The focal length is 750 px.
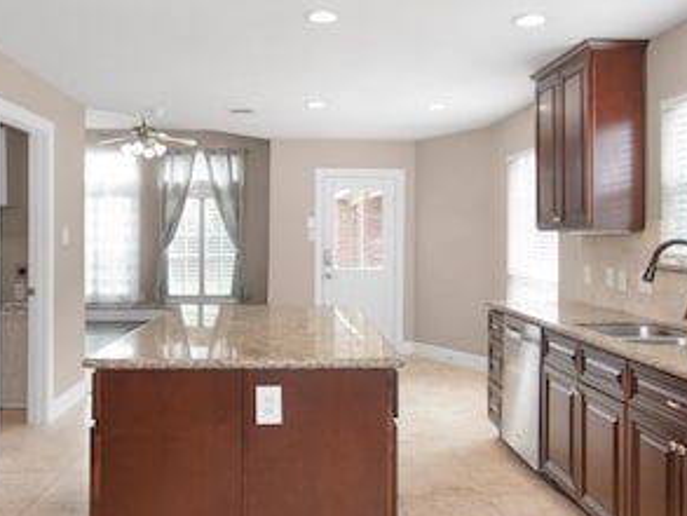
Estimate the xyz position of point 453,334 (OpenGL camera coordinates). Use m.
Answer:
(1.09, -0.74, -7.52)

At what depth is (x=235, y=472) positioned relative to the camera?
2739 millimetres

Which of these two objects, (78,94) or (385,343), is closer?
(385,343)

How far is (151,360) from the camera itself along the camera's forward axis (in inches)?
103

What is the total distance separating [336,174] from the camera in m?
7.91

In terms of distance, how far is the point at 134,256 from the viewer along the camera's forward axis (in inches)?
341

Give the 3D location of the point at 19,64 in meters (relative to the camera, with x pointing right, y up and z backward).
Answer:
(-1.98, 1.19, -4.49)

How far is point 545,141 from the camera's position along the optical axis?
4545 millimetres

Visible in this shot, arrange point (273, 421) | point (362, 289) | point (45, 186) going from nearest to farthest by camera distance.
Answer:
point (273, 421), point (45, 186), point (362, 289)

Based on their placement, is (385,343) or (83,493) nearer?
(385,343)

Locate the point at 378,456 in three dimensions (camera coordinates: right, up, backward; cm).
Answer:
(13, -70, -276)

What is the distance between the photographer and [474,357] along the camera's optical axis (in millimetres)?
7291

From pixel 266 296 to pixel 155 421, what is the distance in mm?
5848

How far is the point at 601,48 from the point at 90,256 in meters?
6.54

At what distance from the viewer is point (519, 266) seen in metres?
6.44

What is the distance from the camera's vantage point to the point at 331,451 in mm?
2755

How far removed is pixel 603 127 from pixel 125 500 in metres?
2.90

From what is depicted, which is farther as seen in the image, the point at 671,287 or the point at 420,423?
the point at 420,423

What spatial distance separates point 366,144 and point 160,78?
328 cm

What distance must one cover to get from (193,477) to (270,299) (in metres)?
5.42

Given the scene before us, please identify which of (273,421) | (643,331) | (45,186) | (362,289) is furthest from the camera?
(362,289)

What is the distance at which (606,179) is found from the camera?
13.0 feet

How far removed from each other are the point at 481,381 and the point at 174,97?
141 inches
